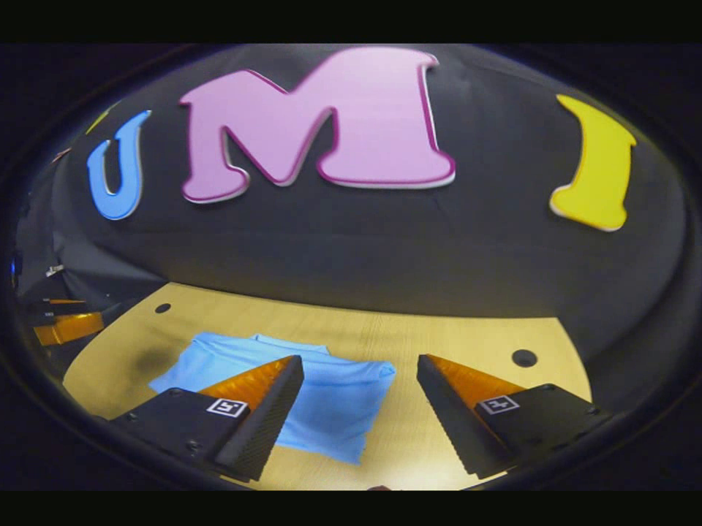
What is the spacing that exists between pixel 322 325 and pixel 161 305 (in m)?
0.515

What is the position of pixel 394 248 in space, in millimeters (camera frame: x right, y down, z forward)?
(73, -27, 388)

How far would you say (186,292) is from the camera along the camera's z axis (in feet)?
1.980

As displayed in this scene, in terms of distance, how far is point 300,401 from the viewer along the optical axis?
30.5 centimetres

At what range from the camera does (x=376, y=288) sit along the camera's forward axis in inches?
18.05

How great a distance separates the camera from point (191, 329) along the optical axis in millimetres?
454

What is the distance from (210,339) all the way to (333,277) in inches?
12.72

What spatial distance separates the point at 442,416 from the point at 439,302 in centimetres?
39.1

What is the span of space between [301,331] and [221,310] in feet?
0.791

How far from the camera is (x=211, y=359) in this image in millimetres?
367

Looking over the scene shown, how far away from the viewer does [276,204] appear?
36.1cm

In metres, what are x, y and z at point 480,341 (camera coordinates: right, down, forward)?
(0.286, 0.196, 0.431)

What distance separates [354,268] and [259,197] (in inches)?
8.76

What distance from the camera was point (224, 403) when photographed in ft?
0.215

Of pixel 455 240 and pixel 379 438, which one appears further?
pixel 455 240

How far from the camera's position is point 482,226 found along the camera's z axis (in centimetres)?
32.2

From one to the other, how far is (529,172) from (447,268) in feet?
0.781

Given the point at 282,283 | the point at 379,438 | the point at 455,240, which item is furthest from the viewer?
the point at 282,283

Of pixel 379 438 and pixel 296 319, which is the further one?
pixel 296 319

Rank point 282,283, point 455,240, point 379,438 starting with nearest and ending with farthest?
point 379,438, point 455,240, point 282,283

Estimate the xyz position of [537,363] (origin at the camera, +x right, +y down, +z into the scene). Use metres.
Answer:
(0.404, 0.245, 0.341)

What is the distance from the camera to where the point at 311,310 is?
553mm
